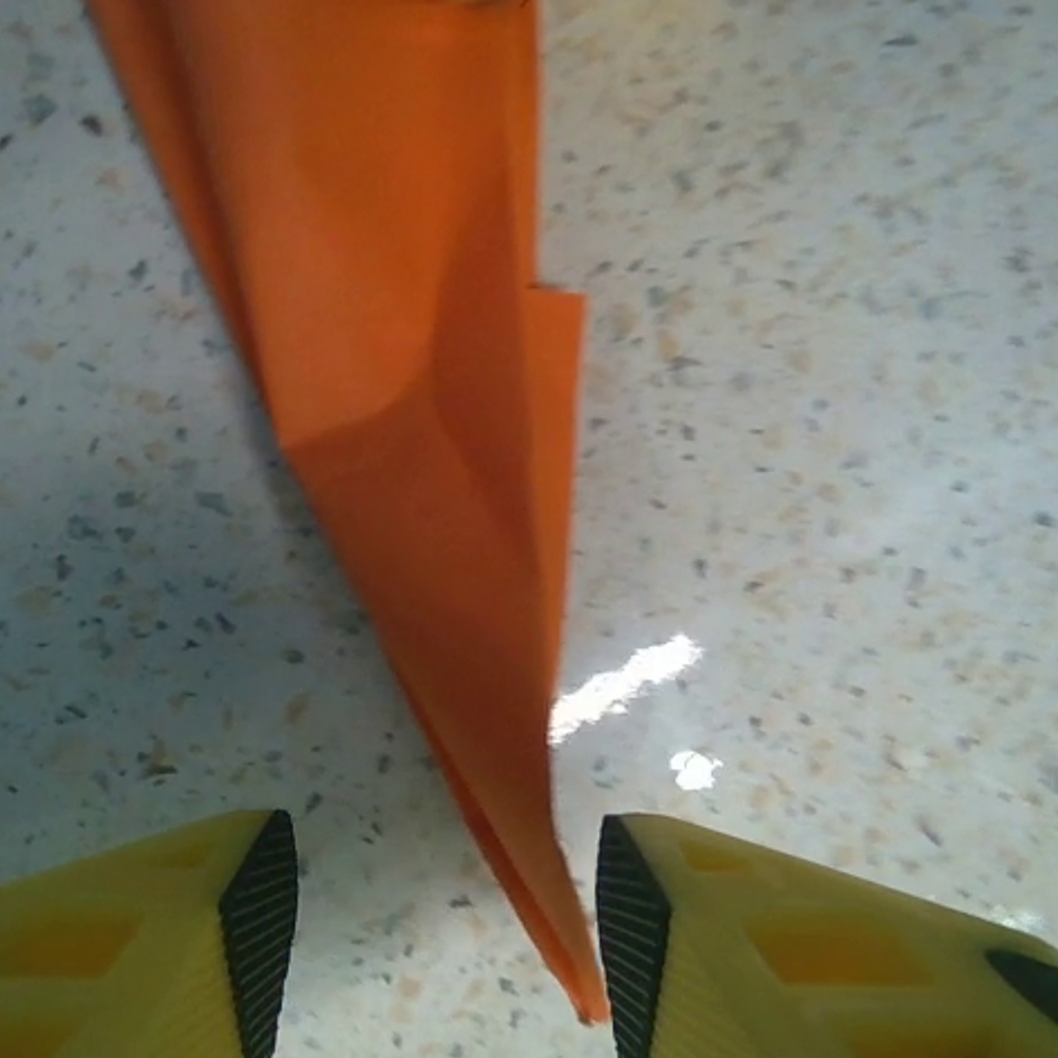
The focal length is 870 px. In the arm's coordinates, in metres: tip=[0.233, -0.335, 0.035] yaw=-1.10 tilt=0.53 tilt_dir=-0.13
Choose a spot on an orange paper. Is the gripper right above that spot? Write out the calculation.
Orange paper: at (341, 144)
Spot straight below the gripper: (397, 794)
Error right in the picture ≈ -0.007 m
Error up in the picture ≈ 0.081 m
Picture right, in the arm's axes = (cos(yaw), sin(yaw)) = (cos(-1.10), sin(-1.10)) = (0.454, -0.891)
Picture up, in the arm's axes = (-sin(yaw), cos(yaw)) = (0.891, 0.454)
Move = error right × picture right + error up × picture up = -0.007 × (0.454, -0.891) + 0.081 × (0.891, 0.454) = (0.069, 0.043) m
Goal = tip + move = (0.233, -0.335) + (0.069, 0.043) = (0.302, -0.292) m
Length of the move = √(0.069² + 0.043²) = 0.081 m
Lined up (within 0.02 m)? 0.081 ≥ 0.02, so no
